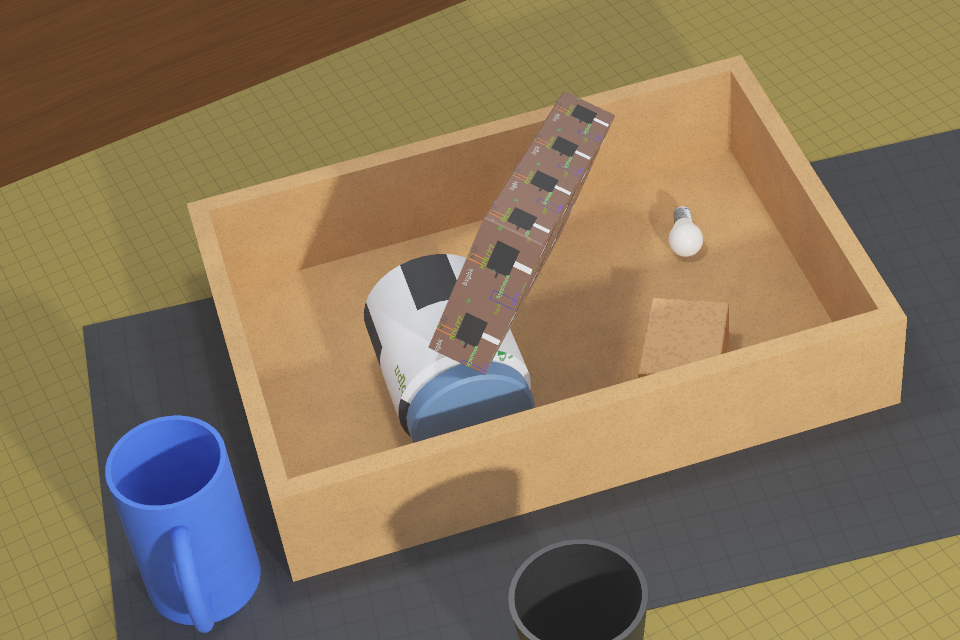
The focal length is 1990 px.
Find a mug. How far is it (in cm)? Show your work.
Position in the image: (188, 530)
Edge pixels: (151, 420), (218, 620)
Apparent size = √((218 − 151)² + (620 − 420)²) = 211 px
Actual size ≈ 12.3 cm
Distance from the camera = focal length × actual size / apparent size = 1990 × 12.3 / 211 = 116.0 cm
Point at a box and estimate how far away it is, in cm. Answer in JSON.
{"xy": [520, 233], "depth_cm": 108.9}
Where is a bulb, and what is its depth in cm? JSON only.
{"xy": [685, 233], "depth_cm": 129.1}
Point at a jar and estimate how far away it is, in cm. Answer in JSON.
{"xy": [428, 374], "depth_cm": 115.7}
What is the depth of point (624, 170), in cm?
135.6
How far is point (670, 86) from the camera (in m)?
1.315
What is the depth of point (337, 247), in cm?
132.9
